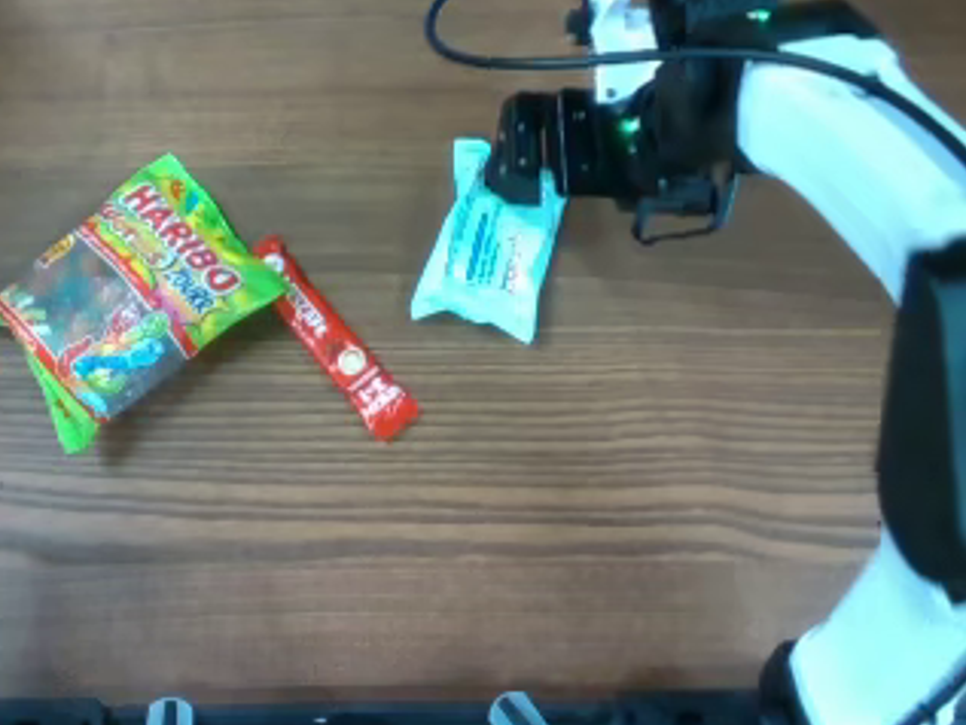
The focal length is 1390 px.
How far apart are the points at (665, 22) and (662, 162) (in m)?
0.08
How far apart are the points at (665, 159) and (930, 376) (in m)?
0.32
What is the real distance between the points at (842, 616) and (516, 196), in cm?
29.8
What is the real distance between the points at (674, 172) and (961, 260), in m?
0.32
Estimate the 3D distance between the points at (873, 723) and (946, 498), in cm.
20.9
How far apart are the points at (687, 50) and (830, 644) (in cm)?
28.8
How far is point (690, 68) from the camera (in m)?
0.67
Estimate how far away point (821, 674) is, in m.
0.66
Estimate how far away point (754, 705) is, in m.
0.71
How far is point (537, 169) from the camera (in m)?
0.82
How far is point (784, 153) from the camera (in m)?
0.62
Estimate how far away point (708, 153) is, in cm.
75.1
